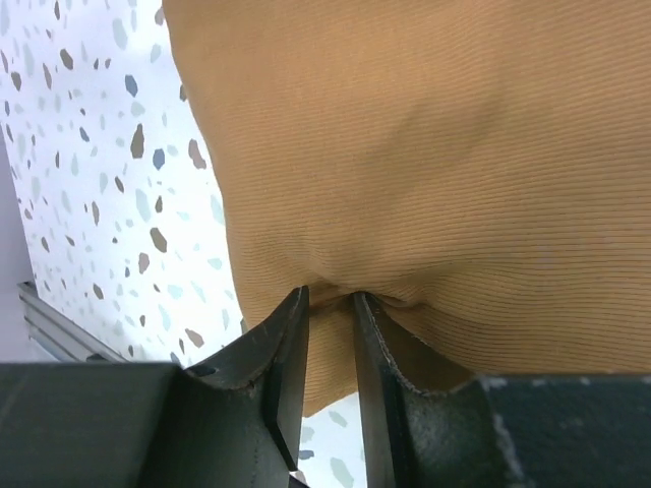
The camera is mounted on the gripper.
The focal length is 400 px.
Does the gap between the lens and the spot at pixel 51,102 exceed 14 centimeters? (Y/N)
Y

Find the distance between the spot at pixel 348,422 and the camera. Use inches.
8.2 inches

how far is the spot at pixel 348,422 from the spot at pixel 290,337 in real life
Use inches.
5.2 inches

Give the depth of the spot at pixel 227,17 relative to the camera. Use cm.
16.1 centimeters

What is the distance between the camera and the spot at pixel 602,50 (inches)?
3.7 inches

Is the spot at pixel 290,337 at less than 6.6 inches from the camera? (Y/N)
Y

